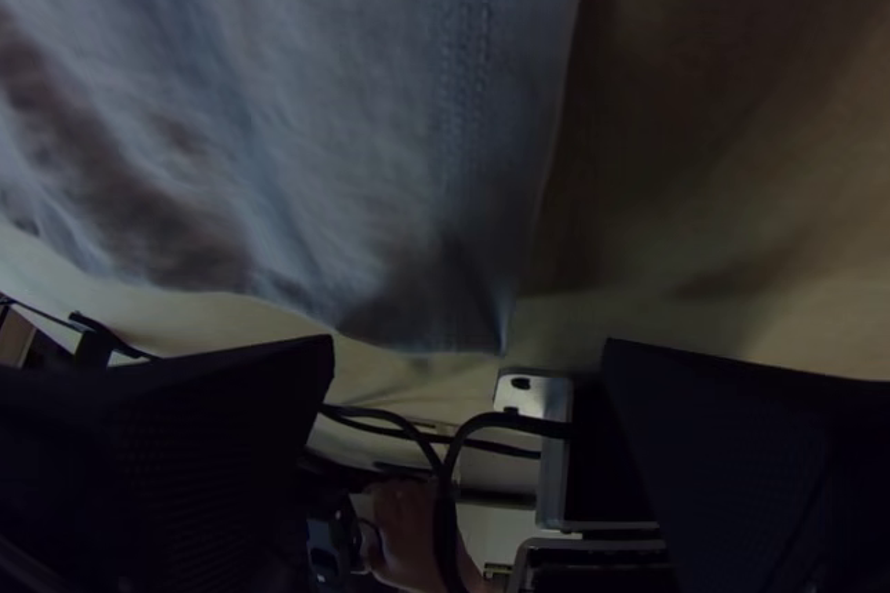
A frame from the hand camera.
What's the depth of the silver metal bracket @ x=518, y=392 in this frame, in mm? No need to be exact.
Estimated at 180 mm.
